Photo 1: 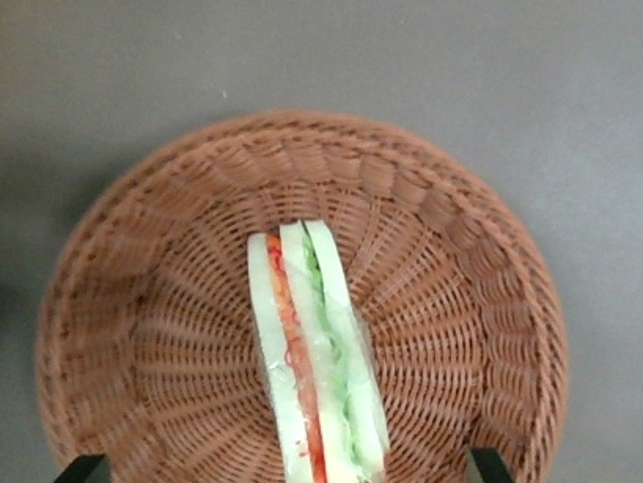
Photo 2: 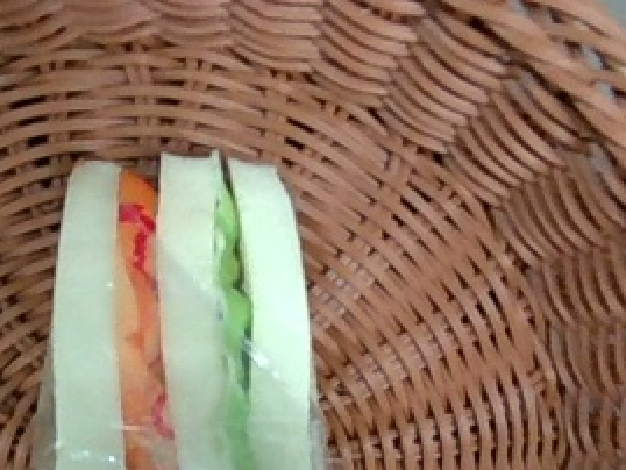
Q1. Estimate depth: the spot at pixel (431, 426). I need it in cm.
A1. 22.5

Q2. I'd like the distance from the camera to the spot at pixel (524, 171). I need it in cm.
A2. 20.6

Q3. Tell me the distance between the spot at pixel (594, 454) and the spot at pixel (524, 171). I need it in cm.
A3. 7.7

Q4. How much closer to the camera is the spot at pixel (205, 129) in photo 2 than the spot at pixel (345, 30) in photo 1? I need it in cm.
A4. 15.1

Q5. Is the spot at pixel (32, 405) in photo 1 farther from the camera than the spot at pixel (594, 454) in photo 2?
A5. yes

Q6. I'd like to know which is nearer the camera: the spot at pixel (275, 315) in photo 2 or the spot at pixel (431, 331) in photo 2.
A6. spot at pixel (275, 315) in photo 2

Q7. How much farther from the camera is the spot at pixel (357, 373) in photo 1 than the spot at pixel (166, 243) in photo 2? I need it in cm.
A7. 11.5

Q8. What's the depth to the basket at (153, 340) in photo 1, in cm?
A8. 38.4

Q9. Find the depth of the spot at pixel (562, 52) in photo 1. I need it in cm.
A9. 35.6

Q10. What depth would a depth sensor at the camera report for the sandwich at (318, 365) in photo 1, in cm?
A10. 29.6

